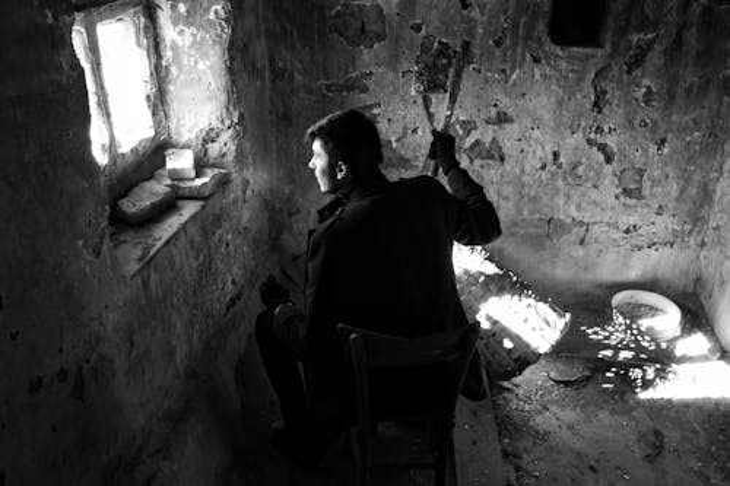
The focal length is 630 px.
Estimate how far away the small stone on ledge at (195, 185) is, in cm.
258.8
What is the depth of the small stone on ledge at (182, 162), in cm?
261.7
